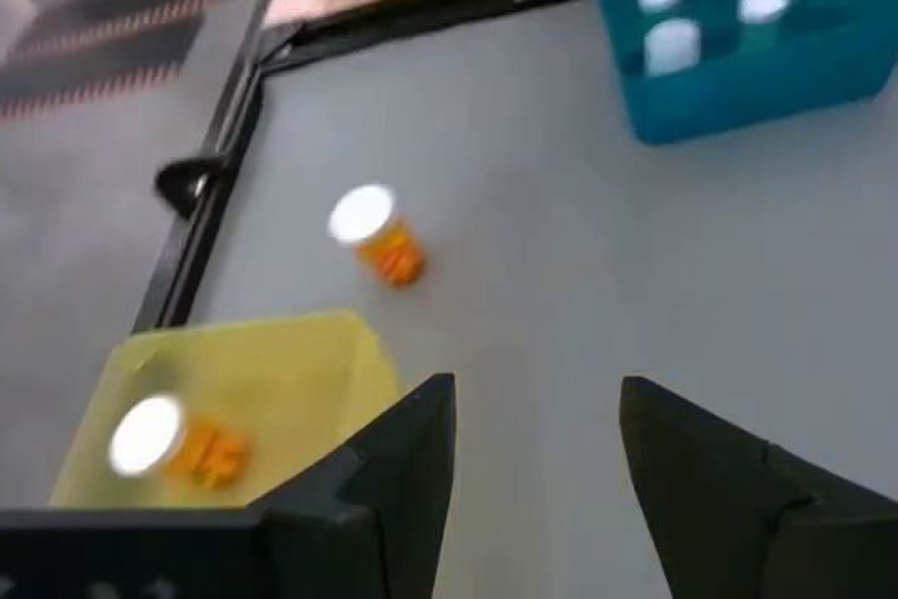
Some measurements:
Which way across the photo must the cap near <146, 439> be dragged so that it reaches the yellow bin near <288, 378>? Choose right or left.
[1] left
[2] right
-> 2
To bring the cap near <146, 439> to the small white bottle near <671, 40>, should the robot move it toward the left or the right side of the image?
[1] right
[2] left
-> 1
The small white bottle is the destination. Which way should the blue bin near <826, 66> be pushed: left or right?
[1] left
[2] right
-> 1
